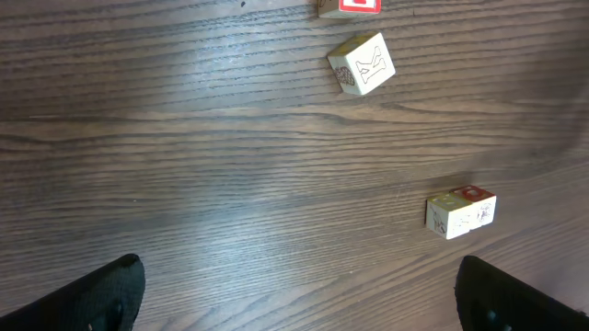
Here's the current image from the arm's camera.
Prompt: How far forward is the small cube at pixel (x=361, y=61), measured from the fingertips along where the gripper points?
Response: about 5.3 in

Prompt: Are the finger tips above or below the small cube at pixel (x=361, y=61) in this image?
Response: below

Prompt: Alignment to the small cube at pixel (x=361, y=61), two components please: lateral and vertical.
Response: right 1.7 in, up 1.9 in

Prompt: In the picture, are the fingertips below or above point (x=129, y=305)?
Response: above

